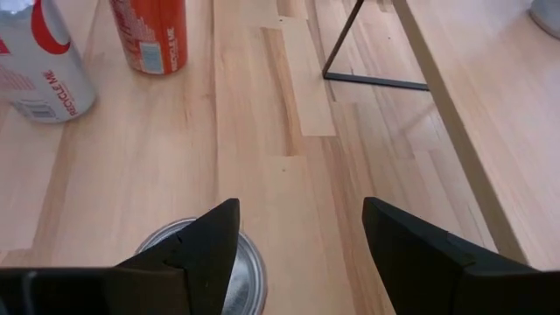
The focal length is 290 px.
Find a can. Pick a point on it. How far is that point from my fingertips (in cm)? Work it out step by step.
Where the fingertips would meet: pixel (305, 208), depth ≈ 10.9 cm
Can: pixel (150, 20), depth ≈ 24.5 cm
Forward = object depth - fingertip depth = 24.5 - 10.9 = 13.6 cm
Right of the fingertips ≈ -12.1 cm
Down from the fingertips ≈ -14.0 cm
Straight-line distance = √(forward² + right² + down²) = √(13.6² + (-12.1)² + (-14.0)²) = 23.0 cm
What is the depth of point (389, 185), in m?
0.309
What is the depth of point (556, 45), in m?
0.240
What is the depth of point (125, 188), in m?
0.244
